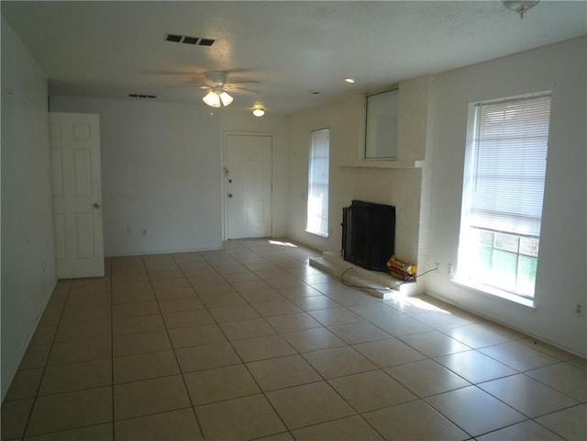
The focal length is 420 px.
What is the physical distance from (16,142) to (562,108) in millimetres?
4327

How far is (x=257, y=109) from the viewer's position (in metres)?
6.66

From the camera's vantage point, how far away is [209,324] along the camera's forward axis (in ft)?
12.9

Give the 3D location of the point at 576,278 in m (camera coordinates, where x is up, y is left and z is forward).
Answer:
(-0.46, -2.26, 3.35)

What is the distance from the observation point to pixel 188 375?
2.98 m

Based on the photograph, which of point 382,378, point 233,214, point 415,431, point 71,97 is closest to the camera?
point 415,431

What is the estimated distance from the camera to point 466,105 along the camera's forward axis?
14.0 ft

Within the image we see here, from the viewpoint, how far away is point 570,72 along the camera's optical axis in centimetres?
333

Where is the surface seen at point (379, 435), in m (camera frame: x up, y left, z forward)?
(-1.20, -0.48, 2.34)

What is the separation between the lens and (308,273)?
5.90 metres

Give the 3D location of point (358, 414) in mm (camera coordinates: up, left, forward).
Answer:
(-1175, -392, 2541)

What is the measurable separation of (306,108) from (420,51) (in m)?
3.92

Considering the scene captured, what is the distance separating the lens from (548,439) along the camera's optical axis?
235 centimetres

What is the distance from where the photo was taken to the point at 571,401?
274 cm

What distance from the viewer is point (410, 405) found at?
265cm

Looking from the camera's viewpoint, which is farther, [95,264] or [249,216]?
[249,216]

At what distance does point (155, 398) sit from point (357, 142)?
14.4ft

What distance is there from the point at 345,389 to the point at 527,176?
249 cm

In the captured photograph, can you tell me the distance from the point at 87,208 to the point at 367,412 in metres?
4.37

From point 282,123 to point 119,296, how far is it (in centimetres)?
490

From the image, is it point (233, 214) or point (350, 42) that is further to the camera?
point (233, 214)

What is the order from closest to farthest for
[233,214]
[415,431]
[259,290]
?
1. [415,431]
2. [259,290]
3. [233,214]

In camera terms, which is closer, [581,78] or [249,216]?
[581,78]
